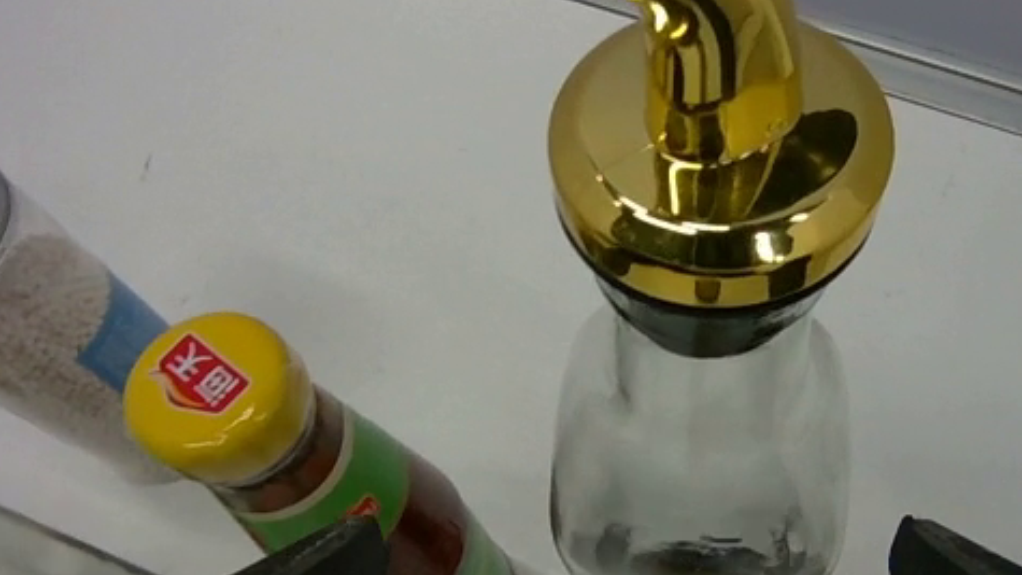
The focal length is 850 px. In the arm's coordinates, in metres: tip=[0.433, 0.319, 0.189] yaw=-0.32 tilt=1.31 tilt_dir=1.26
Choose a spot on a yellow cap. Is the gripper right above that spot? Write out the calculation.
Yellow cap: at (220, 393)
Where the gripper would land: (633, 544)
Error right in the image ~ -0.076 m
Error up in the image ~ 0.026 m
Image right, in the arm's axes = (cos(yaw), sin(yaw)) = (cos(-0.32), sin(-0.32)) = (0.949, -0.315)
Image up, in the arm's axes = (-sin(yaw), cos(yaw)) = (0.315, 0.949)
Move = error right * image right + error up * image up = -0.076 * (0.949, -0.315) + 0.026 * (0.315, 0.949) = (-0.064, 0.049) m
New position = tip + move = (0.433, 0.319) + (-0.064, 0.049) = (0.369, 0.368) m
Distance to move = sqrt((-0.064)**2 + 0.049**2) = 0.081 m
Lined up (within 0.02 m)? 0.081 >= 0.02, so no
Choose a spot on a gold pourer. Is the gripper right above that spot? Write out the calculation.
Gold pourer: at (721, 138)
Where the gripper would land: (633, 544)
Error right in the image ~ 0.014 m
Error up in the image ~ 0.013 m
Image right, in the arm's axes = (cos(yaw), sin(yaw)) = (cos(-0.32), sin(-0.32)) = (0.949, -0.315)
Image up, in the arm's axes = (-sin(yaw), cos(yaw)) = (0.315, 0.949)
Move = error right * image right + error up * image up = 0.014 * (0.949, -0.315) + 0.013 * (0.315, 0.949) = (0.017, 0.008) m
New position = tip + move = (0.433, 0.319) + (0.017, 0.008) = (0.450, 0.327) m
Distance to move = sqrt(0.017**2 + 0.008**2) = 0.019 m
Lined up (within 0.02 m)? 0.019 < 0.02, so yes
